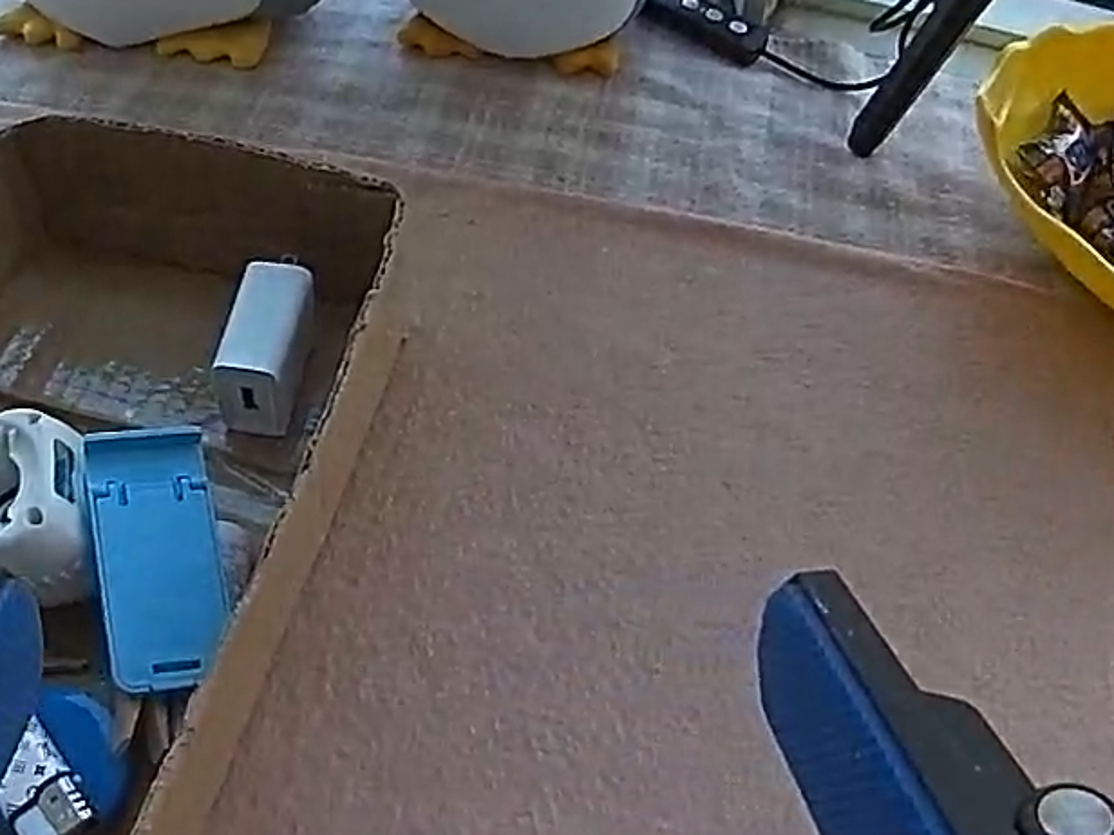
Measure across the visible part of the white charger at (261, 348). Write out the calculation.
True span ~ 5.9 cm
Edge pixels: (244, 433), (279, 261)
Span in the image = sqrt((279 - 244)**2 + (433 - 261)**2) = 176 px
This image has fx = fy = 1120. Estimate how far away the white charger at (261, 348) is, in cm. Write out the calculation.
Distance from the camera = focal length * true span / span in the image = 1120 * 5.9 / 176 = 37.5 cm
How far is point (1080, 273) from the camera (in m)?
0.377
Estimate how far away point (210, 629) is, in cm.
30.2
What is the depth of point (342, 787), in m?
0.300
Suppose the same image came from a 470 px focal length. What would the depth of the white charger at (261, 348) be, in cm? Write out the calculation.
Distance from the camera = focal length * true span / span in the image = 470 * 5.9 / 176 = 15.8 cm
